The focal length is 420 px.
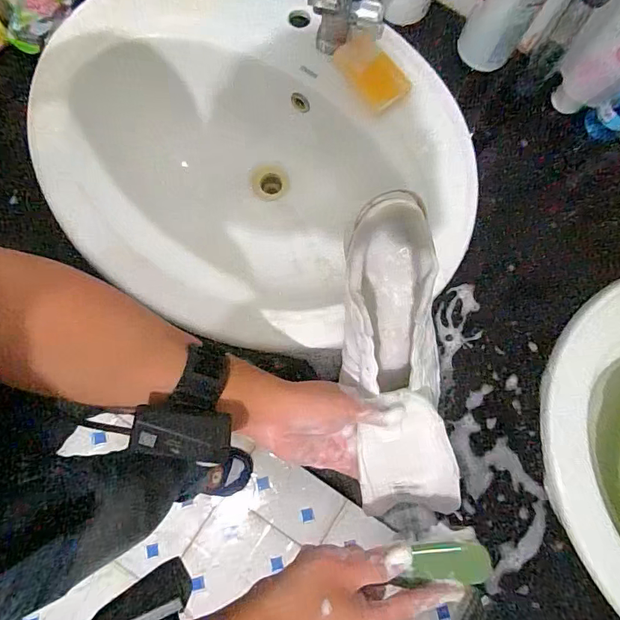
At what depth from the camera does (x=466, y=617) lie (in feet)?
3.512

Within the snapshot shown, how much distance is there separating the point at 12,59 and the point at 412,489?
0.651m

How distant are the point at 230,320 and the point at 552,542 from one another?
414 millimetres

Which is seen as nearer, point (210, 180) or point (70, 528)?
point (70, 528)

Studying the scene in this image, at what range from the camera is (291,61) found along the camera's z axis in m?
0.506

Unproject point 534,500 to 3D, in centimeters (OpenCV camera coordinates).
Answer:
(24.0, 20.3, 44.9)

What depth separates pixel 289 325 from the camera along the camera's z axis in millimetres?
461

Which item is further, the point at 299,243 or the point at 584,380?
the point at 299,243

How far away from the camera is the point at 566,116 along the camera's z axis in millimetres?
505

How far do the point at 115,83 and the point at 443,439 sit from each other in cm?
55.7

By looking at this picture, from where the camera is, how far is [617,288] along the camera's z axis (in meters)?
0.470

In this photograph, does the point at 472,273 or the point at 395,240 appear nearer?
the point at 395,240

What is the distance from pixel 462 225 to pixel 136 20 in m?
0.462

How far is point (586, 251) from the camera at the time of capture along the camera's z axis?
1.627 feet

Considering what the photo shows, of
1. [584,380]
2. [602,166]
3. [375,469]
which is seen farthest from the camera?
[602,166]

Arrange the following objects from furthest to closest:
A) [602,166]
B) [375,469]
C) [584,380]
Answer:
[602,166] → [584,380] → [375,469]

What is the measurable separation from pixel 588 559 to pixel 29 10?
0.868 meters

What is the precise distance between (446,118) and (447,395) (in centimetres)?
32.2

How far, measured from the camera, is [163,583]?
12.33 inches

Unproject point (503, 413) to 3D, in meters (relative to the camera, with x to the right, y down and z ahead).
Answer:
(0.213, 0.113, 0.460)

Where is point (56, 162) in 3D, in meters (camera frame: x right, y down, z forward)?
(-0.300, -0.176, 0.493)

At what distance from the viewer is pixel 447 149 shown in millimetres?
489

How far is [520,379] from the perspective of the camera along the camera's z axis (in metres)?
0.467
